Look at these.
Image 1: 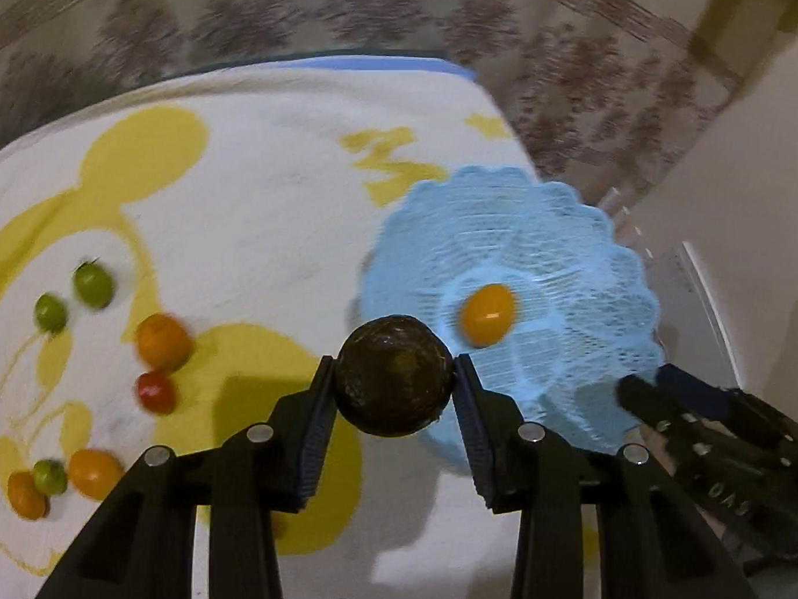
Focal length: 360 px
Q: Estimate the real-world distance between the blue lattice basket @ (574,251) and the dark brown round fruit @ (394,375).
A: roughly 8.7 inches
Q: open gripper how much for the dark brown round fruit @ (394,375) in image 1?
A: roughly 1.5 inches
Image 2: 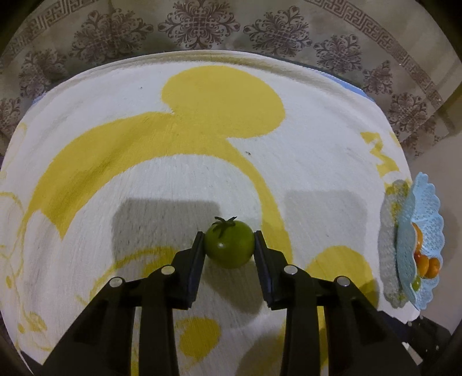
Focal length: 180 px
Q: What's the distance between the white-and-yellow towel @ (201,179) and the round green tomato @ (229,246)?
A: roughly 2.9 inches
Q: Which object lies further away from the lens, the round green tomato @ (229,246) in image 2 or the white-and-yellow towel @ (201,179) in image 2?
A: the white-and-yellow towel
